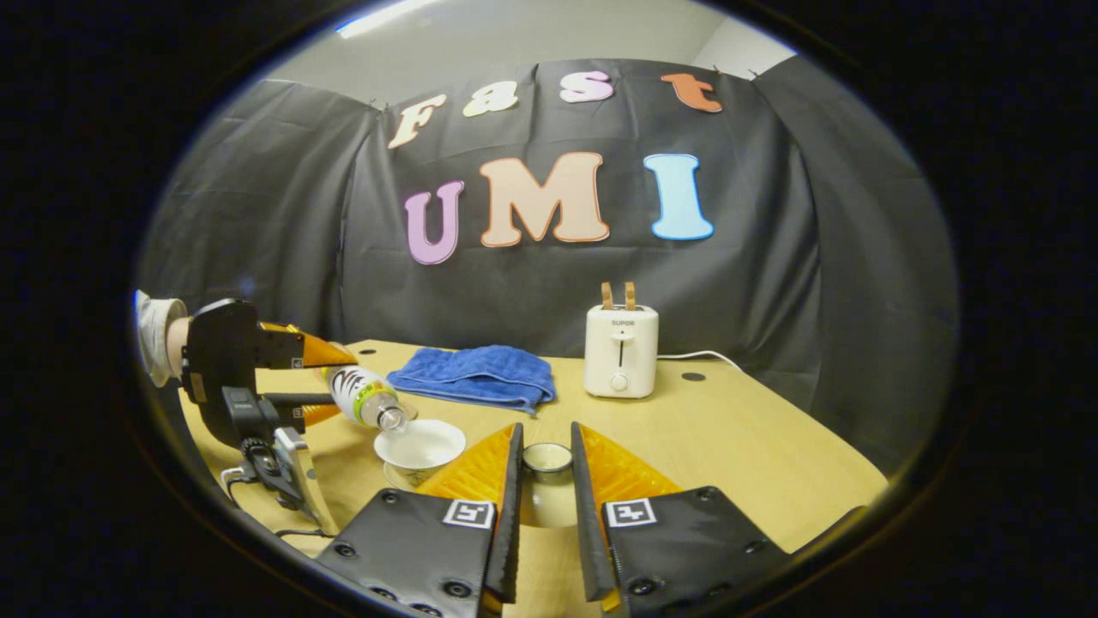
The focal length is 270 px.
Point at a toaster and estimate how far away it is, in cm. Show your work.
Position in the image: (621, 350)
Opposite edges: (585, 339), (658, 341)
Size in the image = √((658 - 585)² + (341 - 339)²) = 73 px
Real size ≈ 12.5 cm
Depth = focal length · real size / size in the image = 270 · 12.5 / 73 = 46.2 cm
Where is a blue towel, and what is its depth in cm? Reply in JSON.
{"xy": [472, 378], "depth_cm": 47.4}
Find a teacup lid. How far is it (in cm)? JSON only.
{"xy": [546, 457], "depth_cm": 11.8}
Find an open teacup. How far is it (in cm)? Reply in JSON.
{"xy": [420, 446], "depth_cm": 20.6}
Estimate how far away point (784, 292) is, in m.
0.524
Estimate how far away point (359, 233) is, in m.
0.906
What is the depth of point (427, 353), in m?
0.596
